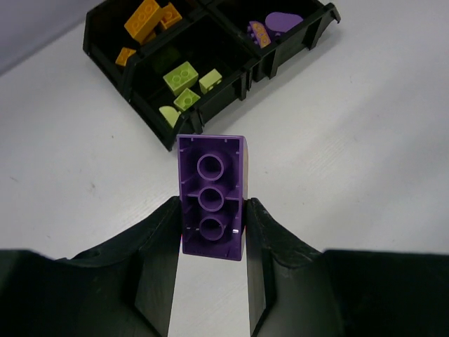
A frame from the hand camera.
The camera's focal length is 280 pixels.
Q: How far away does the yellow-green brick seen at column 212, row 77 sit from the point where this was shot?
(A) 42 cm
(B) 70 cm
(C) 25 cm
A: (A)
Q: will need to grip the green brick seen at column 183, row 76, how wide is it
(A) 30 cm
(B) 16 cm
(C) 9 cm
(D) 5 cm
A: (D)
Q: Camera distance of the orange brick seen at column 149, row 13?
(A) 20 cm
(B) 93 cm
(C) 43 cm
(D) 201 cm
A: (C)
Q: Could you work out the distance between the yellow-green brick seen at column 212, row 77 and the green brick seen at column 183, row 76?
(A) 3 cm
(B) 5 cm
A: (B)
